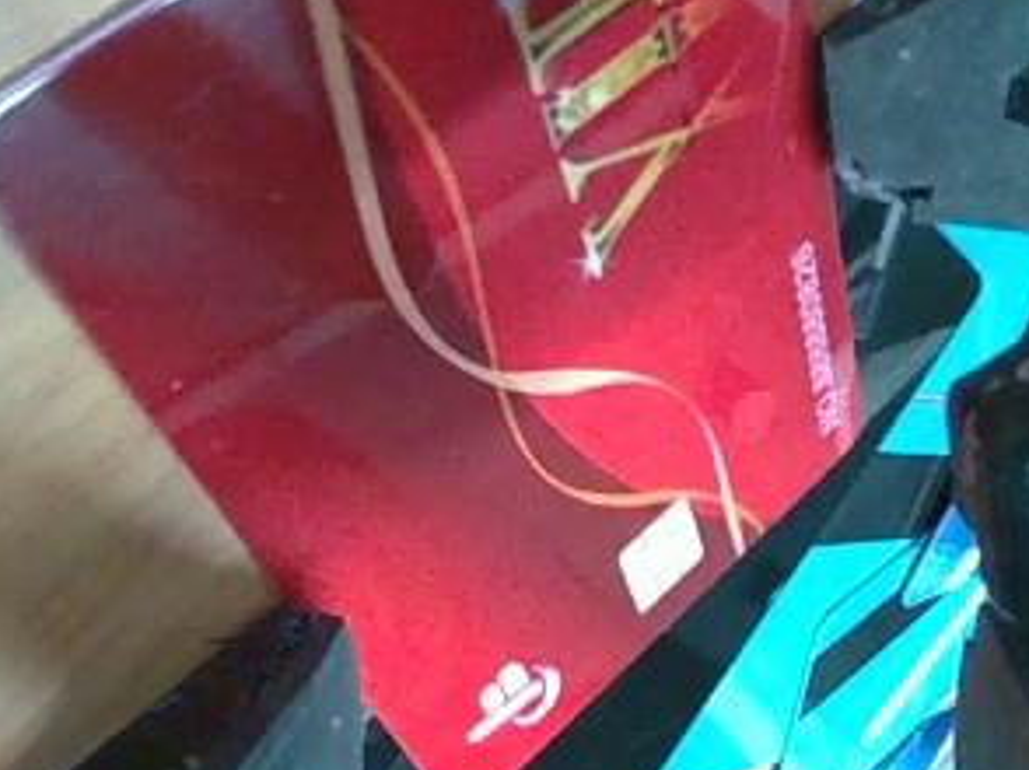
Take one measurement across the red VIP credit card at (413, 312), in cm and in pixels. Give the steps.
Actual size ≈ 5.4 cm
Opposite edges: (197, 479), (807, 10)
Apparent size = √((807 - 197)² + (479 - 10)²) = 769 px
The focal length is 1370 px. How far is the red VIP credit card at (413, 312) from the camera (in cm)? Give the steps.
Depth = focal length · actual size / apparent size = 1370 · 5.4 / 769 = 9.6 cm
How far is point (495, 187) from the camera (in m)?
0.088
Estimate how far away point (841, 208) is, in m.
0.121
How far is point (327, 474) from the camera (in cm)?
8.9
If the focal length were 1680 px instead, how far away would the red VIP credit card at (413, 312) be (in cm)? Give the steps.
Depth = focal length · actual size / apparent size = 1680 · 5.4 / 769 = 11.8 cm
